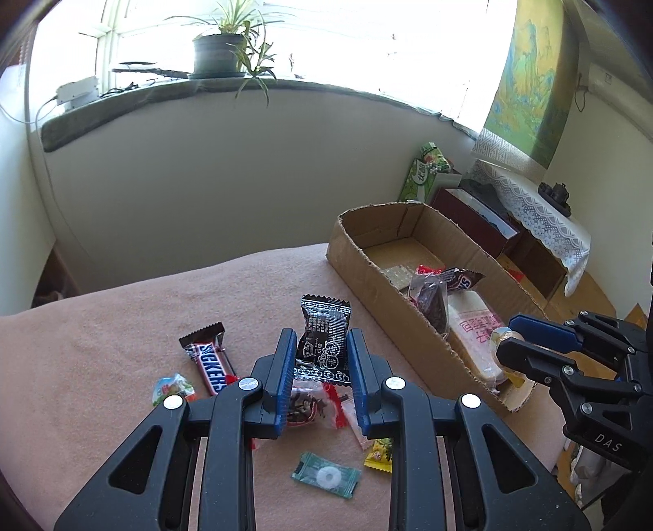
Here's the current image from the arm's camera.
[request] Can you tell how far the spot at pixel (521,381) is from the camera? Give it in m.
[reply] Close to 0.121 m.
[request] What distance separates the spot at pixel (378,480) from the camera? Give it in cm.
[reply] It's about 13.8 cm away.
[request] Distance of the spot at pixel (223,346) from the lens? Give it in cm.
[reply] I'd say 20.4 cm.
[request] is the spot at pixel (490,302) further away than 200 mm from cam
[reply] yes
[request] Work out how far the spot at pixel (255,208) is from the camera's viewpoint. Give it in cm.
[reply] Estimated at 67.6 cm.
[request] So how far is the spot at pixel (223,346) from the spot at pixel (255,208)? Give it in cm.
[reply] roughly 54.0 cm
